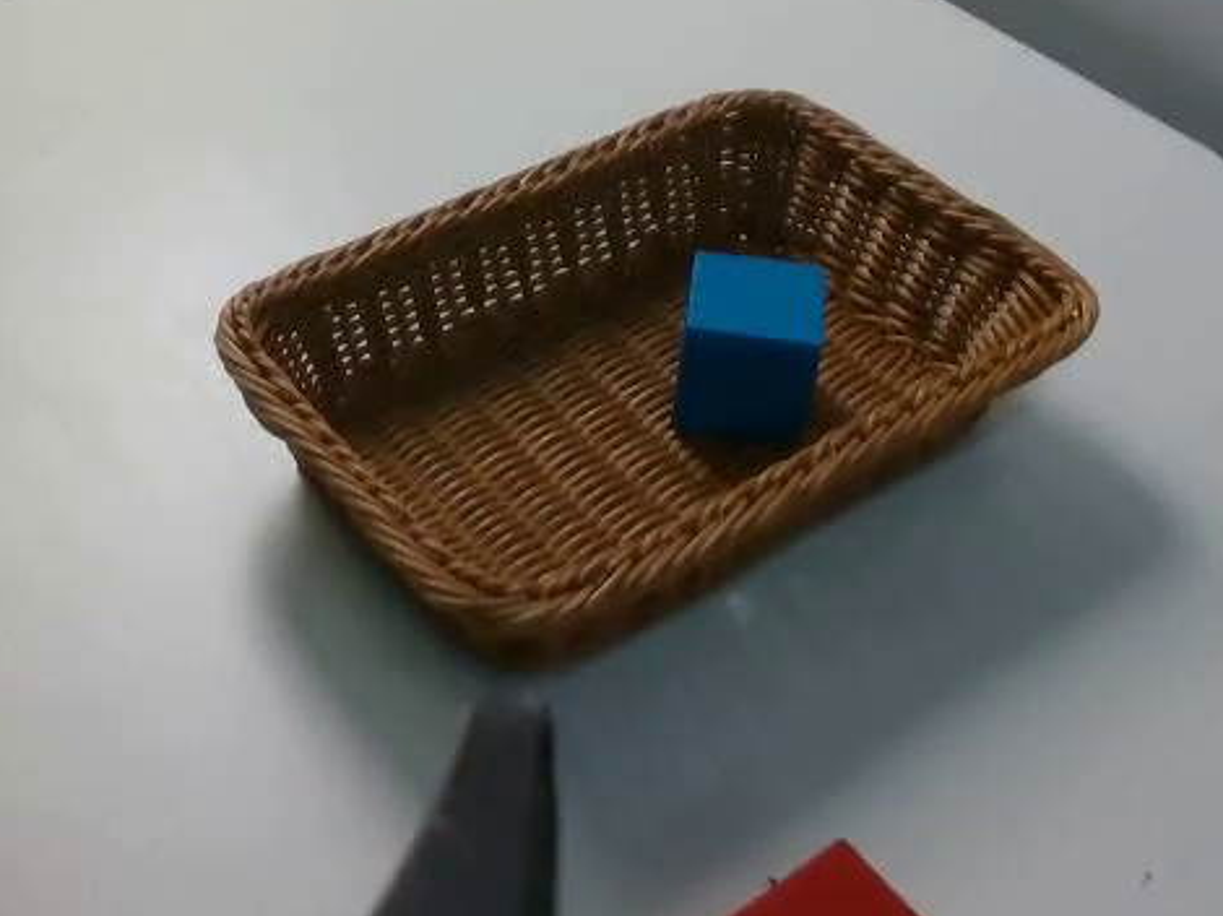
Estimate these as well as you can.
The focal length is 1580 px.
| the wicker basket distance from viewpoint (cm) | 64.3 |
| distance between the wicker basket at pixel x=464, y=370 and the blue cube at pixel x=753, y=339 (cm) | 12.3 |
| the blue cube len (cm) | 7.1 |
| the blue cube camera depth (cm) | 58.0 |
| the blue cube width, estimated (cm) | 4.8 |
